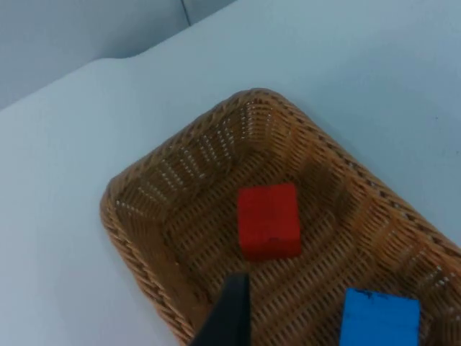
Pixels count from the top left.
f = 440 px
Operator: Which half of the picture (right or left) would you mask so that the blue cube at (377, 318) stays visible?
Robot: Left
Operator: Sweeping your eyes across from the right edge, would the blue cube at (377, 318) be seen after or before the midpoint?
Robot: Before
